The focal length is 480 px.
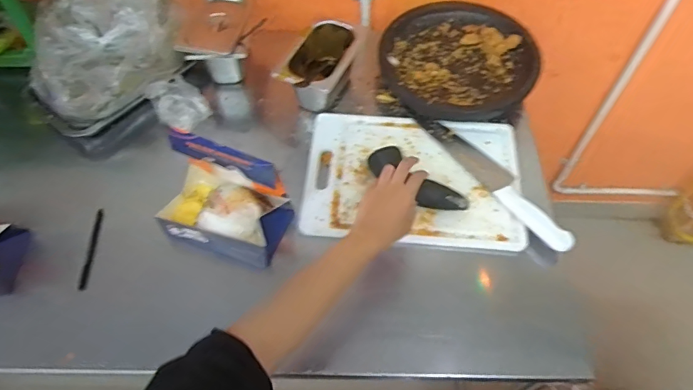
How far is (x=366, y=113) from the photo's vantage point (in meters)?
0.89

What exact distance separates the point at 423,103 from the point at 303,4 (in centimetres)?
39.6

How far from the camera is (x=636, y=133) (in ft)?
4.24

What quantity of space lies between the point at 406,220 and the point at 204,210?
30.1 centimetres

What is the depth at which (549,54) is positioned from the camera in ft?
3.69

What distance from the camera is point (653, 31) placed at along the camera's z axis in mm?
1029

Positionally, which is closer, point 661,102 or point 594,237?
point 661,102

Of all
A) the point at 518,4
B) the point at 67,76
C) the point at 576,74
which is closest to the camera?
the point at 67,76

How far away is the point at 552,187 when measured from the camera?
149.5 cm

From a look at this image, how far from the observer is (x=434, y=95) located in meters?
0.84

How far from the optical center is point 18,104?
2.991 ft

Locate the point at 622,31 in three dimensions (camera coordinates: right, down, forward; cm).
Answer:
(61.2, -36.3, 105.5)

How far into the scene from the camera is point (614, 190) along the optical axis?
1.52m

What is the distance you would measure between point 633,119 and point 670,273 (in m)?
0.77

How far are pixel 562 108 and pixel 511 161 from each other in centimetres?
56.2

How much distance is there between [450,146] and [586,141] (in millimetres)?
720

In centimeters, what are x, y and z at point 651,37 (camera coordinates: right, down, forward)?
(66.7, -34.3, 103.9)

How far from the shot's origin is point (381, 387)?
1341 mm

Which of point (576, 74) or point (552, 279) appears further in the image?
point (552, 279)

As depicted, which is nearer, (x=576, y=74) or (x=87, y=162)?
(x=87, y=162)

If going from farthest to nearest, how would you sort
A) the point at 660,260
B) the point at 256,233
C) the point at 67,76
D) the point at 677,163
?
the point at 660,260 > the point at 677,163 > the point at 67,76 > the point at 256,233

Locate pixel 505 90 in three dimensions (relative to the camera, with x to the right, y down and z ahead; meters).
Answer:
(0.284, -0.186, 0.848)

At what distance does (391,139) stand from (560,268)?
1320 millimetres
